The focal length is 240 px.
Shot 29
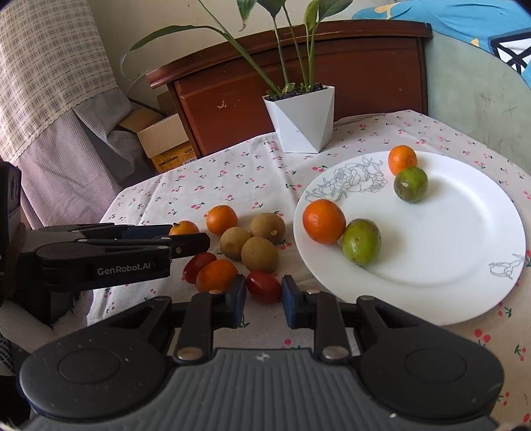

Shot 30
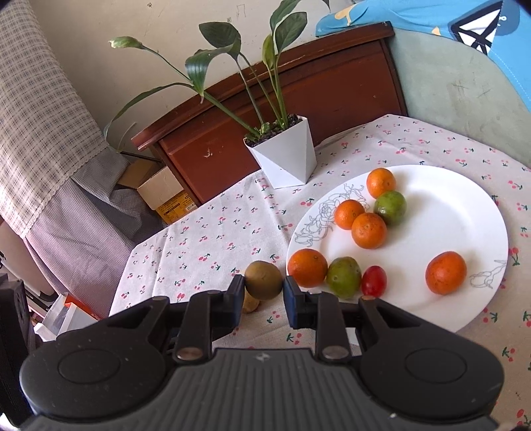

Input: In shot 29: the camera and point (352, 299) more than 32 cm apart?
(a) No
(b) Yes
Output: (a) No
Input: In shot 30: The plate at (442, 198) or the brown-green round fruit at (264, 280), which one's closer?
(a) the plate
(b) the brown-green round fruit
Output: (b) the brown-green round fruit
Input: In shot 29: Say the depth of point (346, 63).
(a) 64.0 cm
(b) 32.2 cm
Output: (b) 32.2 cm
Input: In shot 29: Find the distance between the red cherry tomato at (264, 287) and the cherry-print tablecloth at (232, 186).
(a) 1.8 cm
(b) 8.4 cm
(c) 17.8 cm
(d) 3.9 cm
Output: (c) 17.8 cm
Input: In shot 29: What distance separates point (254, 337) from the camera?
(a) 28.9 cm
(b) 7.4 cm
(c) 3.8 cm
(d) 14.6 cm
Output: (d) 14.6 cm
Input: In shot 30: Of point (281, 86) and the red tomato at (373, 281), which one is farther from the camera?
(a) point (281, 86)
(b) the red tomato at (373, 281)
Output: (a) point (281, 86)
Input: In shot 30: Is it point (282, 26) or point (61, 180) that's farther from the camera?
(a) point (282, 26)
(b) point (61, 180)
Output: (b) point (61, 180)
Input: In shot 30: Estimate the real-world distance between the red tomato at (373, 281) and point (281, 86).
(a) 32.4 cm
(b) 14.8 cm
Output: (a) 32.4 cm
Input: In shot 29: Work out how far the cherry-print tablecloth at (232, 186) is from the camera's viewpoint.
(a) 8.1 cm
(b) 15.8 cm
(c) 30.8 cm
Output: (c) 30.8 cm
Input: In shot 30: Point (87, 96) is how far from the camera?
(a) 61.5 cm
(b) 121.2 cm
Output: (a) 61.5 cm
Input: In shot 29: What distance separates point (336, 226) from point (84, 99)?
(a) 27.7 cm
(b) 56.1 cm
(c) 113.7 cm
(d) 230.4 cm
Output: (b) 56.1 cm
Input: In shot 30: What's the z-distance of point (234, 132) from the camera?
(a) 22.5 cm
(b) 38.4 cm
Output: (b) 38.4 cm
